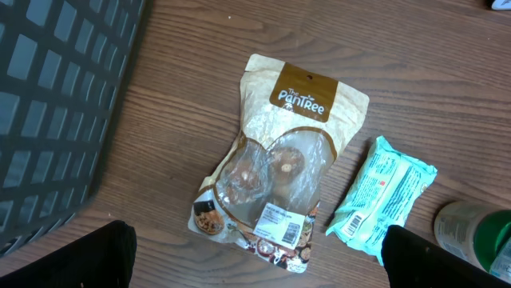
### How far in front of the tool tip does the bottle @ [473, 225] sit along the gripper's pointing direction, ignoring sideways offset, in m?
~0.125m.

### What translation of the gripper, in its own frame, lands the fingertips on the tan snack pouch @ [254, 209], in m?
Left: 0.002m, down: 0.116m, forward: 0.153m.

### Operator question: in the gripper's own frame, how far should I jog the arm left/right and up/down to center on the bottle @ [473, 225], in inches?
Right: 8.5in, down: 4.4in.

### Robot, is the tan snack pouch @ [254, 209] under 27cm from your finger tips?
Yes.

